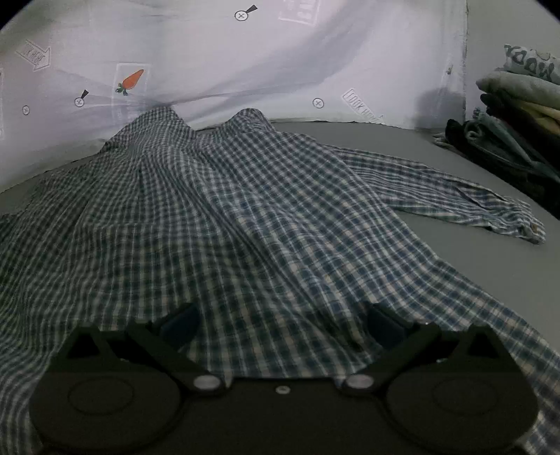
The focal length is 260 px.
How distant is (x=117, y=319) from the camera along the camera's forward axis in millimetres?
132

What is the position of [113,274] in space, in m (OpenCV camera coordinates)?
(-0.122, 0.023, 0.157)

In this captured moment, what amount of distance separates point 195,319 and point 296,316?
56 millimetres

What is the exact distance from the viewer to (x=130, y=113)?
1.390 feet

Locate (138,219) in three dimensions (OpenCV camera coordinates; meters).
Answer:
(-0.131, -0.020, 0.207)

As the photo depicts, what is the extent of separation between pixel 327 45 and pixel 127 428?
0.630 metres

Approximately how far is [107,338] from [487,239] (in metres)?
0.303

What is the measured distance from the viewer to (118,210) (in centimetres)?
21.4

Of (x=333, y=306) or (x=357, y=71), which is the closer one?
(x=333, y=306)

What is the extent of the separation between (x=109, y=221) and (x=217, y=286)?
0.132 meters

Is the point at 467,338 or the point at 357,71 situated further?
the point at 357,71

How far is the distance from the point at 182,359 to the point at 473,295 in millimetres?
184

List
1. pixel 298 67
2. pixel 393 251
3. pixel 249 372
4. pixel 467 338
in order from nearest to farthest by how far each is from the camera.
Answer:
pixel 467 338, pixel 249 372, pixel 393 251, pixel 298 67

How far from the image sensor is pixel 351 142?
425 mm

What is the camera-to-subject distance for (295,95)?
20.11 inches

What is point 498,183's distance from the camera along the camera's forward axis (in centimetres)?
34.2

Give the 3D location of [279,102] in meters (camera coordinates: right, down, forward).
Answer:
(-0.012, -0.306, 0.512)

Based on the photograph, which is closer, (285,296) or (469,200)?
(285,296)

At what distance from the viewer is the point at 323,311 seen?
0.472 feet

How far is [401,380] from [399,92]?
0.685 meters

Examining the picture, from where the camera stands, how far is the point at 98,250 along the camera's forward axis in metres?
0.171

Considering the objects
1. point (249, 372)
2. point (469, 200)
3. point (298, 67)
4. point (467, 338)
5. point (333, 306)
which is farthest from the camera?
point (298, 67)

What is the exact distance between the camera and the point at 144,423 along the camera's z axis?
0.036m
